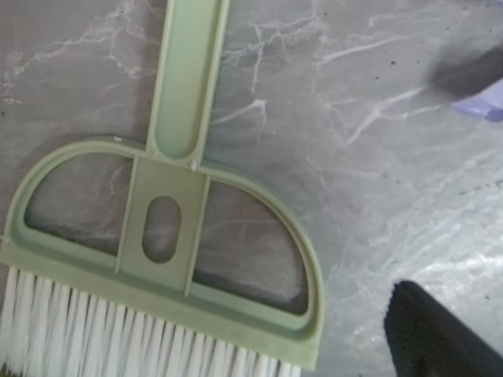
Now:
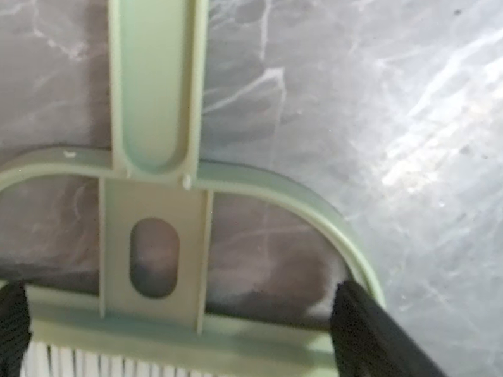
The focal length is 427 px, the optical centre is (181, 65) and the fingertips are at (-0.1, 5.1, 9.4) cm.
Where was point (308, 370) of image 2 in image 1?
[266, 338]
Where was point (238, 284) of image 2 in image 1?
[219, 261]
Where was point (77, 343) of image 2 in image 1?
[93, 290]
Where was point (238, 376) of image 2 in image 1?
[212, 335]
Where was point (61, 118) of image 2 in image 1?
[115, 116]
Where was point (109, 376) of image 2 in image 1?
[112, 323]
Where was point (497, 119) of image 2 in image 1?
[404, 154]
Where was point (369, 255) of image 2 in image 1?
[317, 251]
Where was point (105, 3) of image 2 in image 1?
[158, 43]
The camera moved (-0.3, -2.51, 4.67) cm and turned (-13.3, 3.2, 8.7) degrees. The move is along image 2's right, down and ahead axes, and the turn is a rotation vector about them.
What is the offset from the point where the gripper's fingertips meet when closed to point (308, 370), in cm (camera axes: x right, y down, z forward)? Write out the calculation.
In image 1: (266, 338)
Lens distortion: small
Corrected for the turn = (266, 338) rotated by (13.3, -3.2, -8.7) degrees = (263, 201)
Parallax in y = 201 − 370 = -169 px
Pixels from centre = 201 − 65 = 136 px
Depth = (focal length × move down − pixels from centre × move ahead) / parallax = (427 × (-2.51) − 136 × 4.67) / (-169) = (-1071.77 − 635.12) / (-169) = -1706.89 / (-169) = 10.1 cm
Right of the camera ≈ 3.0 cm
Down from the camera ≈ 6.8 cm
Offset = (right, down, depth) − fingertips = (3.0, 6.8, 10.1) − (-0.1, 5.1, 9.4) = (3.1, 1.7, 0.7) cm
Between the fingers? no
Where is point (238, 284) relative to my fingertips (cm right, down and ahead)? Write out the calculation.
In image 1: (219, 261)
Lens distortion: small
Corrected for the turn = (219, 261) rotated by (13.3, -3.2, -8.7) degrees = (213, 145)
Parallax in y = 145 − 284 = -139 px
Pixels from centre = 145 − 65 = 80 px
Depth = (focal length × move down − pixels from centre × move ahead) / parallax = (427 × (-2.51) − 80 × 4.67) / (-139) = (-1071.77 − 373.6) / (-139) = -1445.37 / (-139) = 10.4 cm
Right of the camera ≈ 1.4 cm
Down from the camera ≈ 5.0 cm
Offset = (right, down, depth) − fingertips = (1.4, 5.0, 10.4) − (-0.1, 5.1, 9.4) = (1.5, -0.1, 1.0) cm
Between the fingers? maybe
